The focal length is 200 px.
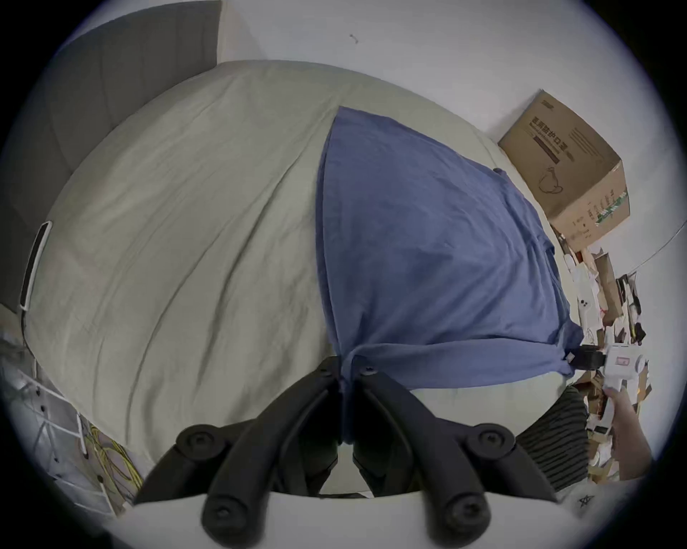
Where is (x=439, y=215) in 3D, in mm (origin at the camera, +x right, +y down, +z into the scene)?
(124, -78, 237)

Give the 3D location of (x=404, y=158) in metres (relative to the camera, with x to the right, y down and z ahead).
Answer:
(0.095, -0.181, 0.274)

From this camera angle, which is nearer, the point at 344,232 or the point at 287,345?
the point at 287,345

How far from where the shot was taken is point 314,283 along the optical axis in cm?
16.5

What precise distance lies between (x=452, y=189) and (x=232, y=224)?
312 mm

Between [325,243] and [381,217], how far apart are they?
0.07 meters

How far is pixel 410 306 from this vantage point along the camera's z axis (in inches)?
7.01

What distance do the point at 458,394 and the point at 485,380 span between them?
4.1 cm

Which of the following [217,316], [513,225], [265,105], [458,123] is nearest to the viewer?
[217,316]

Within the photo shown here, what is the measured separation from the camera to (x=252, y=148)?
8.40 inches

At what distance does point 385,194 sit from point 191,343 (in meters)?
0.24

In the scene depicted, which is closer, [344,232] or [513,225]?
[344,232]

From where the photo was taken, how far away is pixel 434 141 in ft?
1.13

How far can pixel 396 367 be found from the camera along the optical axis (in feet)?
0.49

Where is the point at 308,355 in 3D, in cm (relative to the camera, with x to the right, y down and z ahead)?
(-2.6, 5.9, 14.2)

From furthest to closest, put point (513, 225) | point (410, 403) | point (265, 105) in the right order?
point (513, 225) → point (265, 105) → point (410, 403)

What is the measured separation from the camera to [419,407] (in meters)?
0.06

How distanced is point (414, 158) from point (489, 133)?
102.9 cm

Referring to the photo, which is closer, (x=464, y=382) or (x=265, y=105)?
(x=464, y=382)

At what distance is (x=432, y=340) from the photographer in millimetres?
168

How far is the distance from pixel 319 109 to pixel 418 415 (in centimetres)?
44.6

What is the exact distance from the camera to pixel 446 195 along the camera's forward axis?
26.4 cm

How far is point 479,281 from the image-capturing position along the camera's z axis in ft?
0.71
